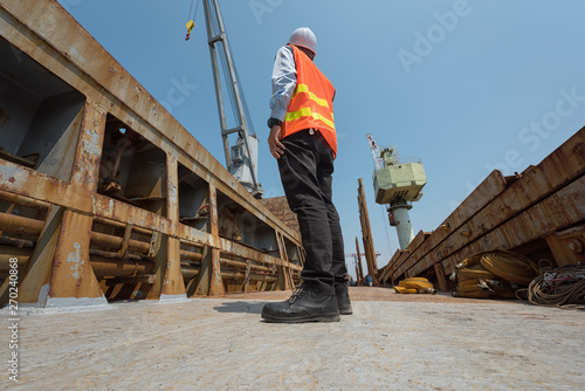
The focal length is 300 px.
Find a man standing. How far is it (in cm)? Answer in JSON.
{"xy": [309, 179], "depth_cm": 164.9}
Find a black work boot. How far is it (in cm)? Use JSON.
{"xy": [303, 308], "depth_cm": 138.7}
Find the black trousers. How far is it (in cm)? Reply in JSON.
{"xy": [315, 210], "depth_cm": 158.9}
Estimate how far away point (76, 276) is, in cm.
183.2
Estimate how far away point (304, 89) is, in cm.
182.1
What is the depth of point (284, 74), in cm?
178.3
